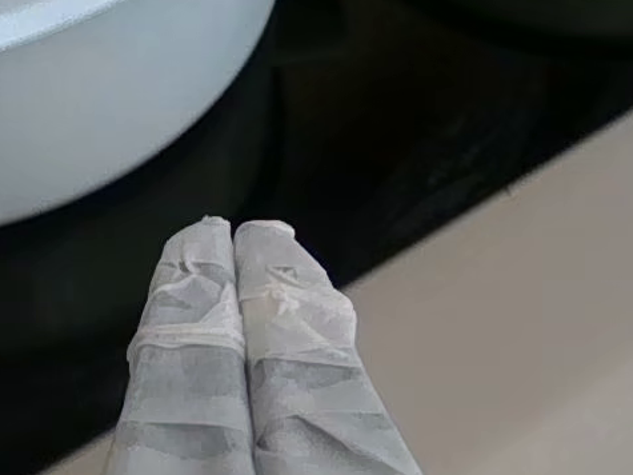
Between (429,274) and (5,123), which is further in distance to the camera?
(429,274)

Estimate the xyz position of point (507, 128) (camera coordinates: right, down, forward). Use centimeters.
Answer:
(8.2, -4.8, 41.4)

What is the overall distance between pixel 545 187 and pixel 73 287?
0.682ft

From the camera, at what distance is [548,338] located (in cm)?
36.8

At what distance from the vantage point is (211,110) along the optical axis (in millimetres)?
393

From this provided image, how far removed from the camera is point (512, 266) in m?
0.38

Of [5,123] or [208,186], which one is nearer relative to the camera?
[5,123]

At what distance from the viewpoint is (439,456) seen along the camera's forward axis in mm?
330

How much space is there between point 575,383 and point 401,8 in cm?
19.6

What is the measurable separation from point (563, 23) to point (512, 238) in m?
0.12

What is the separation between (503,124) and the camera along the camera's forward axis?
41.5 cm

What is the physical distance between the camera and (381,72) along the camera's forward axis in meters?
0.42

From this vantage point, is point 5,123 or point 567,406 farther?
point 567,406

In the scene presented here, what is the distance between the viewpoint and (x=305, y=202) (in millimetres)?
376

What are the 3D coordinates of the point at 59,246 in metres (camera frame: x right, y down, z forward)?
(-0.106, 0.003, 0.348)

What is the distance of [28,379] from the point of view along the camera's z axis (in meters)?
0.32

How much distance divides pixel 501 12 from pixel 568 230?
0.12 m

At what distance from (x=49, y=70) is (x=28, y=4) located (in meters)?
0.04

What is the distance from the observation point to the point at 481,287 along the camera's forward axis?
1.225 ft

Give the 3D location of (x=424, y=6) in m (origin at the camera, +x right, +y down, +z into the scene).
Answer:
(0.049, -0.111, 0.445)

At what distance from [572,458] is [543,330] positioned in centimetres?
5.3
